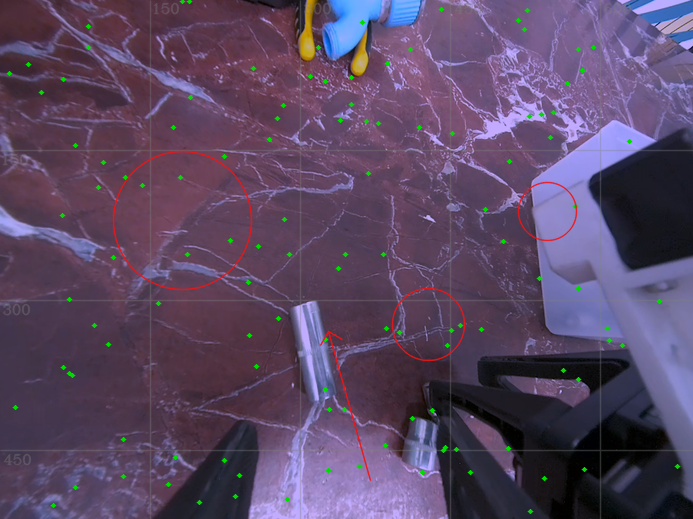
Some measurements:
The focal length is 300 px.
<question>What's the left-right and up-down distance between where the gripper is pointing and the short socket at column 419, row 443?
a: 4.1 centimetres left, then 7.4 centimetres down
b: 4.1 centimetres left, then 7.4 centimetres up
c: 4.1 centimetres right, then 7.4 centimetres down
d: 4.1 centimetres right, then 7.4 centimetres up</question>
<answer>c: 4.1 centimetres right, then 7.4 centimetres down</answer>
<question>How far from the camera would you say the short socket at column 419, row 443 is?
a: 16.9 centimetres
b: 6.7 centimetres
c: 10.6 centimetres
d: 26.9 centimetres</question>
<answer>a: 16.9 centimetres</answer>
